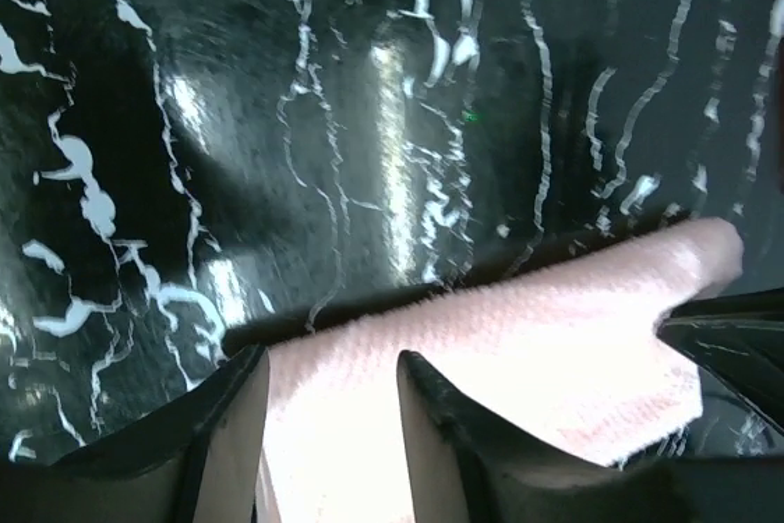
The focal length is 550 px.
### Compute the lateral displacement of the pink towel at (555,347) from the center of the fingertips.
right 9.5 cm

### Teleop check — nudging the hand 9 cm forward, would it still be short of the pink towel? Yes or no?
no

